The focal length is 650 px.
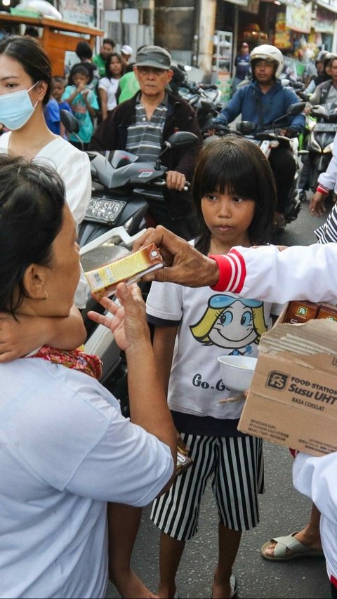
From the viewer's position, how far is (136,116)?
439 cm

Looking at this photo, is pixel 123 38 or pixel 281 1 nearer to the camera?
pixel 123 38

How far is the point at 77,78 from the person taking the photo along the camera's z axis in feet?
28.6

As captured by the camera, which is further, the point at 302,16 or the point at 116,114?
the point at 302,16

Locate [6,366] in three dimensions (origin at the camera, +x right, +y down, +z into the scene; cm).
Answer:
(-31, 13, 123)

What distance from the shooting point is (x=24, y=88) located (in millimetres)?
2658

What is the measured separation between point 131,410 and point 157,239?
448 mm

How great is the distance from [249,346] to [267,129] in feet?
16.0

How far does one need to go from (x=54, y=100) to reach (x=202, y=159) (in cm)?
625

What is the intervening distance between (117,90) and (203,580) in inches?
349

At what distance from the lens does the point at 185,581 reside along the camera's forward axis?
2.36m

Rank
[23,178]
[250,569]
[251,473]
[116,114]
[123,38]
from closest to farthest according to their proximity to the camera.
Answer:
[23,178], [251,473], [250,569], [116,114], [123,38]

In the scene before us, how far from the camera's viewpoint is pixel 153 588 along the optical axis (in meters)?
2.31

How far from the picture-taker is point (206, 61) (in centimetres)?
2244

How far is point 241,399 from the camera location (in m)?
1.62

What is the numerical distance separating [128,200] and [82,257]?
102 cm

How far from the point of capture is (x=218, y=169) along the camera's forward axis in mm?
2020

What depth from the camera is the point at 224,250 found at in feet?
6.79

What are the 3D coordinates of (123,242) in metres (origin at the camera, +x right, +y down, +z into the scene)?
(-0.21, -0.27, 3.13)

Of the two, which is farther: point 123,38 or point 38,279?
point 123,38

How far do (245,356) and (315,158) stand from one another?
7022mm

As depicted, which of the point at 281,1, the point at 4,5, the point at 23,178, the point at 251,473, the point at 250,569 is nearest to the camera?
the point at 23,178

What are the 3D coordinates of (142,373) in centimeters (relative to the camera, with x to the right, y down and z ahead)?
(-6, 16, 139)
